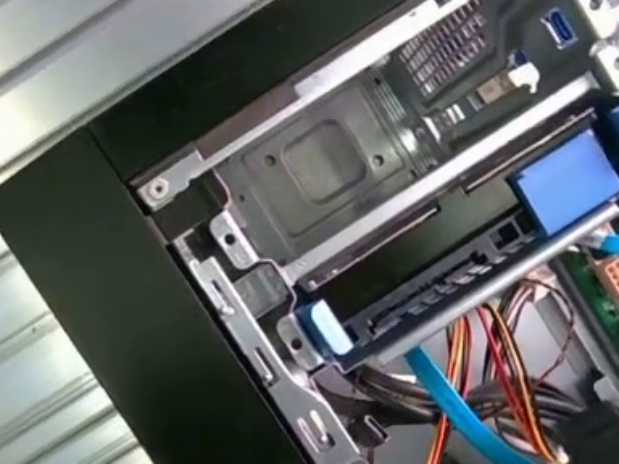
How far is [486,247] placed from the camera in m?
0.196

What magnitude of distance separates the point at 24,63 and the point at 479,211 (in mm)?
260

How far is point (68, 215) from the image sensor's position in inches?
6.52

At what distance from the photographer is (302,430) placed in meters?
0.175

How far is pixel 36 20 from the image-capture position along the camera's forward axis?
0.336 m

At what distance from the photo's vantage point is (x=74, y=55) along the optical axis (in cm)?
33.8

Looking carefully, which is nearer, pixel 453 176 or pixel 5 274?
pixel 453 176

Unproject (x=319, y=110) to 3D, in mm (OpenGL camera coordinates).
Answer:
(5, 64, -345)

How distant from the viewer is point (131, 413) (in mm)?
167

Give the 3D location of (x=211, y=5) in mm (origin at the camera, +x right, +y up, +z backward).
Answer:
(-53, 120, -345)

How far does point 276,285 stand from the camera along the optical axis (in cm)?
19.2

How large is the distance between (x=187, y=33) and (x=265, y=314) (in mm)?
207

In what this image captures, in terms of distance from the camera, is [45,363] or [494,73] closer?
[494,73]

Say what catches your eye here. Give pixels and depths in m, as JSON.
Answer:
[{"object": "disk", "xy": [434, 290], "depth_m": 0.197}]

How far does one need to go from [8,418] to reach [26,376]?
0.026 meters

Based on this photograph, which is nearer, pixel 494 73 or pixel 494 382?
pixel 494 73

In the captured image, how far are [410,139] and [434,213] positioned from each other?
0.161 meters

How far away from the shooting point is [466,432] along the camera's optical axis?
0.226 m
